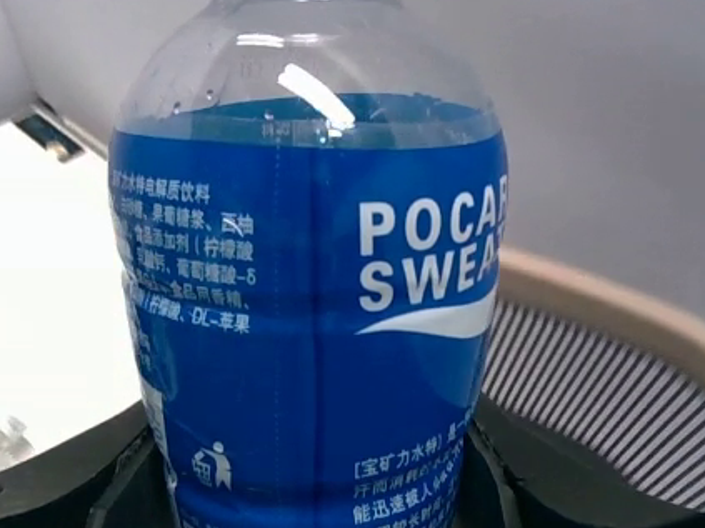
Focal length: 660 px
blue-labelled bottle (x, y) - (312,345)
